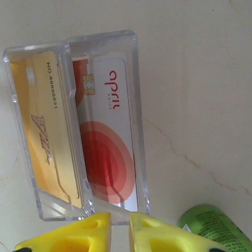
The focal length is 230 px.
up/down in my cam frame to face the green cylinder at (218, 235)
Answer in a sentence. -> In this camera frame, the fingers aim at the green cylinder at (218, 235) once they move down.
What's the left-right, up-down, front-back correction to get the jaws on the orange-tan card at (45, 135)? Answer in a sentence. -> Measured from the fingertips in the gripper frame, the orange-tan card at (45, 135) lies 0.047 m left, 0.011 m up and 0.061 m forward.
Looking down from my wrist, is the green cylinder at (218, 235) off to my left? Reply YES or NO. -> NO
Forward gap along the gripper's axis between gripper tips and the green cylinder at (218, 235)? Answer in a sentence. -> Ignoring sideways offset, the green cylinder at (218, 235) is ahead of the fingertips along the gripper's pointing direction by 0.051 m.
